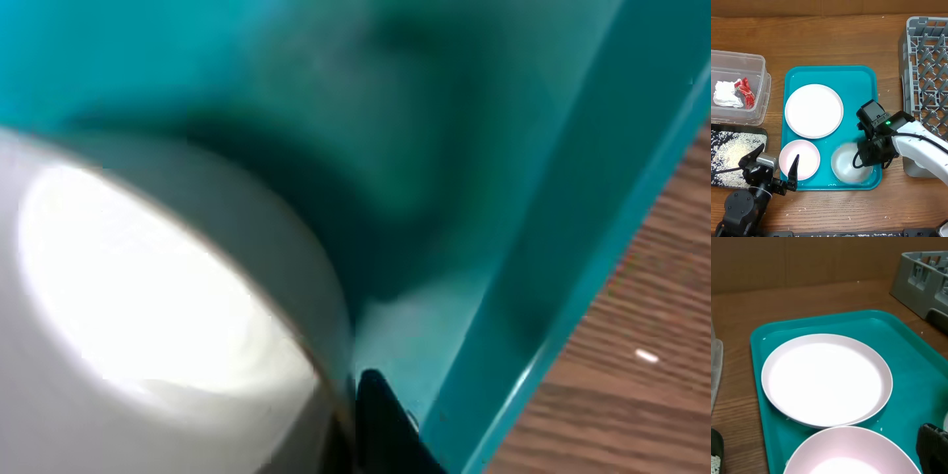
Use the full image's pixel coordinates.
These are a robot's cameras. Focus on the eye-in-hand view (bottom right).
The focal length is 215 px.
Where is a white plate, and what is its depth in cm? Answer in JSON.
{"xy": [825, 379], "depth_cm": 31.9}
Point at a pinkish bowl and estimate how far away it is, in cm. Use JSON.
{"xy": [854, 451], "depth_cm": 21.4}
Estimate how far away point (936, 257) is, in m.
0.574
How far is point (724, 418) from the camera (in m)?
0.269
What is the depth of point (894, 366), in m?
0.354
